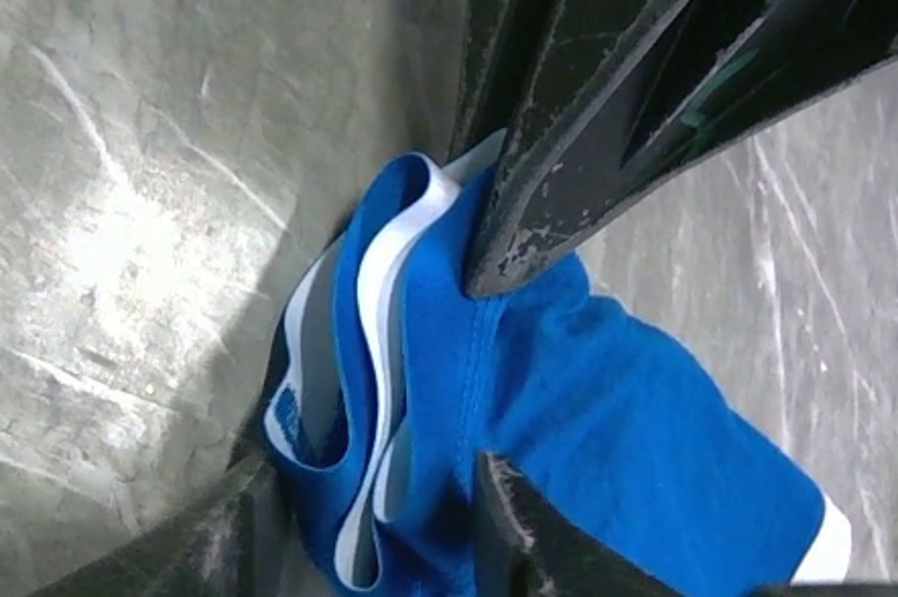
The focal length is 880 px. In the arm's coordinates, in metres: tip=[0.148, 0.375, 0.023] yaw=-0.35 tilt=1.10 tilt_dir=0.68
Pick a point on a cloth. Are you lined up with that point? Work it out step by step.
Cloth: at (437, 378)
Going straight down, the gripper lands at: (380, 476)
Gap right in the picture ≈ 0.014 m
Gap up in the picture ≈ 0.017 m
Picture right, in the arm's axes = (cos(yaw), sin(yaw)) = (cos(-0.35), sin(-0.35)) = (0.939, -0.343)
Picture up, in the arm's axes = (-sin(yaw), cos(yaw)) = (0.343, 0.939)
Move = gap right · picture right + gap up · picture up = 0.014 · (0.939, -0.343) + 0.017 · (0.343, 0.939) = (0.019, 0.011) m
Goal = tip + move = (0.148, 0.375) + (0.019, 0.011) = (0.167, 0.386) m
Distance to move = √(0.019² + 0.011²) = 0.022 m
Lined up (within 0.02 m)? 0.022 ≥ 0.02, so no
